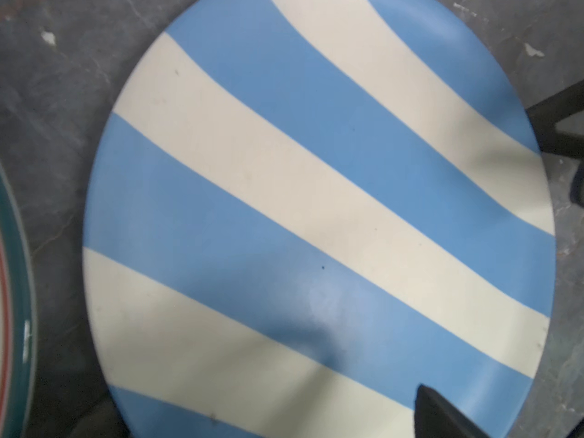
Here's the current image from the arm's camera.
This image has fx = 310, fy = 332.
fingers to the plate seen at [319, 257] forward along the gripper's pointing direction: 3.6 cm
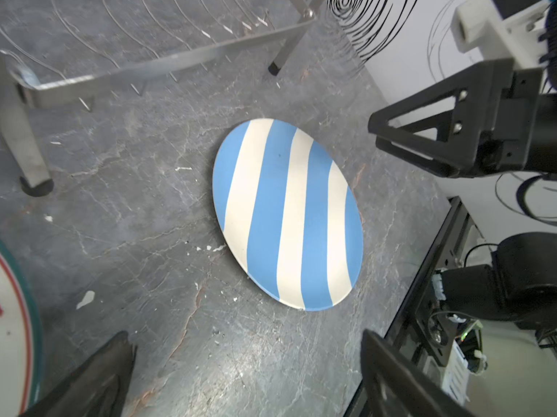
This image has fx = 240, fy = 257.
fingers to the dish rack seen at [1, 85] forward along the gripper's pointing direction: 3.9 cm
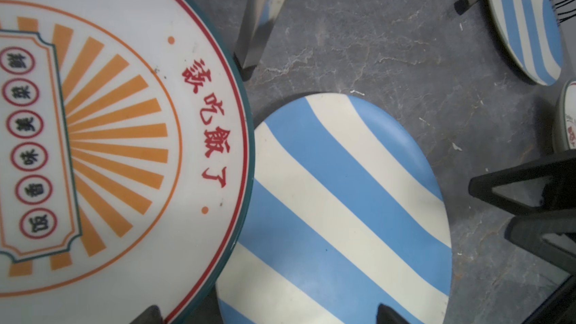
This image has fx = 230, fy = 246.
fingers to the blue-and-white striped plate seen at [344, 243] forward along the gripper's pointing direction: 7.0 cm
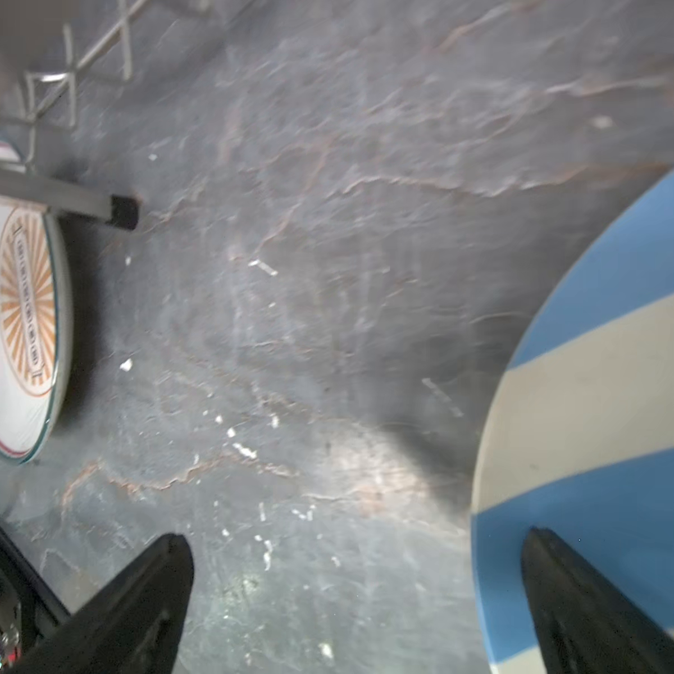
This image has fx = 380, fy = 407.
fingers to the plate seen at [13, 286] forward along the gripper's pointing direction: 20.6 cm
